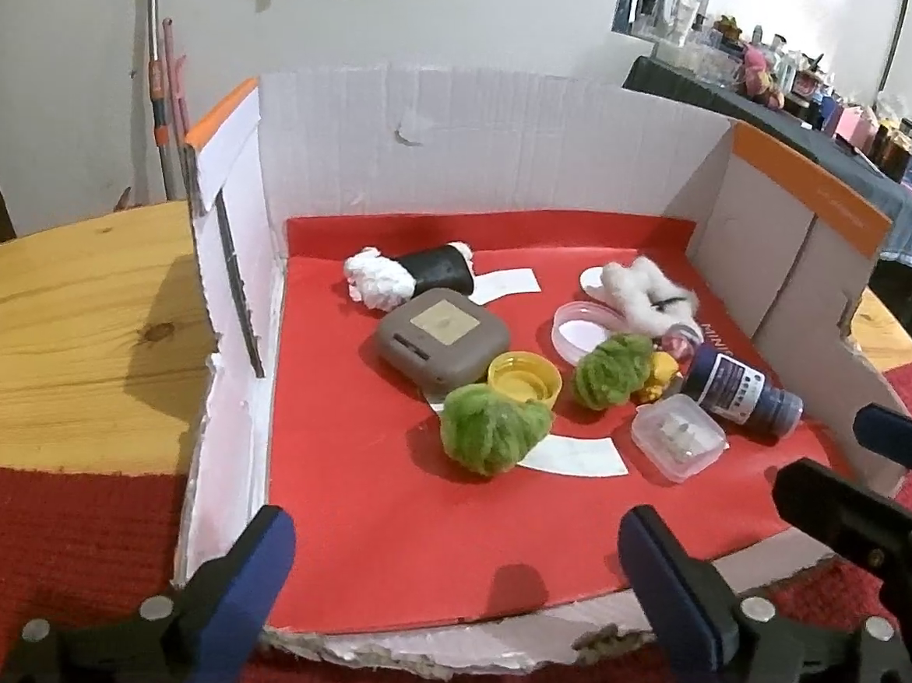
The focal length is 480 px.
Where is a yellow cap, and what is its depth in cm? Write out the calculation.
Position in the image: (523, 376)
Edges: (490, 365), (561, 388)
Apparent size = sqrt((561 - 490)**2 + (388 - 365)**2) = 75 px
Actual size ~ 3.1 cm
Depth = focal length * actual size / apparent size = 480 * 3.1 / 75 = 19.8 cm
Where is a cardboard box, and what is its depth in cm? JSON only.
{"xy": [494, 133], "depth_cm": 22.7}
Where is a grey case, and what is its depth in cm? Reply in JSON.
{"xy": [444, 343], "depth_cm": 19.2}
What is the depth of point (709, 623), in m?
0.07
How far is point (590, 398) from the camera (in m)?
0.19
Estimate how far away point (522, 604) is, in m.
0.14
